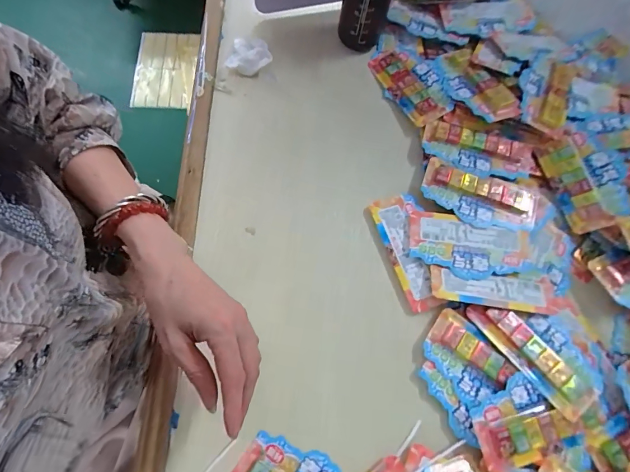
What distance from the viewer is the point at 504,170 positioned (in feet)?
1.51

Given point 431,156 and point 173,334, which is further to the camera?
point 431,156

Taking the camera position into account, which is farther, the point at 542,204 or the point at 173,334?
the point at 542,204

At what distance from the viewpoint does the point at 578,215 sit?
0.45m

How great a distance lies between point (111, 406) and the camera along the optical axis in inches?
14.37

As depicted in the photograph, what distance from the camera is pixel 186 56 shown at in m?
1.35

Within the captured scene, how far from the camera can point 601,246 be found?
439mm

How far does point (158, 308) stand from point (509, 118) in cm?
47.7

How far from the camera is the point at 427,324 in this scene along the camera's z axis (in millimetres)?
403

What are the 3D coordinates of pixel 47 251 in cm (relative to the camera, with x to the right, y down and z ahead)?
(-16.2, 0.9, 21.1)

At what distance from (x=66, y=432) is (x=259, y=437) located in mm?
169

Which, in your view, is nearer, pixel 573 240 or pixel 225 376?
pixel 225 376

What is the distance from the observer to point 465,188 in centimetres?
44.3

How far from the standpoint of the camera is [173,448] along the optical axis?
1.159ft

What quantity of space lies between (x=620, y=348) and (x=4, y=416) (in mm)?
585

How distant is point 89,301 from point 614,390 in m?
0.53

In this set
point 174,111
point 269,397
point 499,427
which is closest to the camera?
point 499,427

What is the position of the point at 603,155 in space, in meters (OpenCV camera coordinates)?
(0.365, -0.102, 0.441)

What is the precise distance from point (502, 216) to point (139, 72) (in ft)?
4.54

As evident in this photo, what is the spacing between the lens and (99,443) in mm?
366

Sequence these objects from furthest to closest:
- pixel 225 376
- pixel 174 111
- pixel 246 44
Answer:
pixel 174 111 > pixel 246 44 > pixel 225 376

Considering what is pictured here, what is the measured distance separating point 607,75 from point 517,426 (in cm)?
51.6

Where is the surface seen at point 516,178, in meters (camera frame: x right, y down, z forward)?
(0.265, -0.076, 0.458)
